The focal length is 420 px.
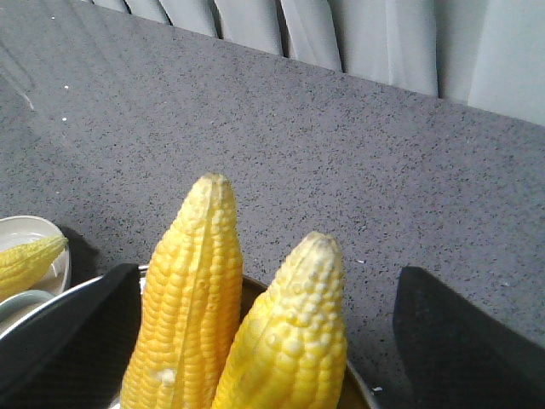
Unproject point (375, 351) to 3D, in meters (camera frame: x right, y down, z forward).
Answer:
(0.069, 0.107, 0.287)

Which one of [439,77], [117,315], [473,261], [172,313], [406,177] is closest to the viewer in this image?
[117,315]

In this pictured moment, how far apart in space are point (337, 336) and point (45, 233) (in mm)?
375

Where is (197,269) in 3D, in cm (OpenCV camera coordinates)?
(-2.7, 2.8, 15.1)

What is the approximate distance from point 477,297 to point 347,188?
0.133 meters

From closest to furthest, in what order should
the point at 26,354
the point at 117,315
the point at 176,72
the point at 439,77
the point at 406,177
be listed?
1. the point at 26,354
2. the point at 117,315
3. the point at 406,177
4. the point at 439,77
5. the point at 176,72

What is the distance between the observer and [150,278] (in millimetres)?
160

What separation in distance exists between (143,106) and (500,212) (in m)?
0.415

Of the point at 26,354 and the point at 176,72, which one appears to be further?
the point at 176,72

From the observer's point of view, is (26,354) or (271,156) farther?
(271,156)

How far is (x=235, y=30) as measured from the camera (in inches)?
21.75

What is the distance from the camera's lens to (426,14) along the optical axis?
0.349 m

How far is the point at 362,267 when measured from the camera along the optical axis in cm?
32.5

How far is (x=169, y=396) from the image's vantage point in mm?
157

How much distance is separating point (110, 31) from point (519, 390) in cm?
74.7

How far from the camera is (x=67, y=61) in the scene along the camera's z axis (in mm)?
663

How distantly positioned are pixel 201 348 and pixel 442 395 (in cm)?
9.1

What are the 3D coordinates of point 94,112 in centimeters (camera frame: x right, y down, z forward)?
(-23.2, -10.5, 55.7)

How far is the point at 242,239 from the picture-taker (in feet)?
1.215

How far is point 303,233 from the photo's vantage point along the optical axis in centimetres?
35.7

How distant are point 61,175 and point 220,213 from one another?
41.0 cm

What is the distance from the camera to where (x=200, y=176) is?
432 millimetres
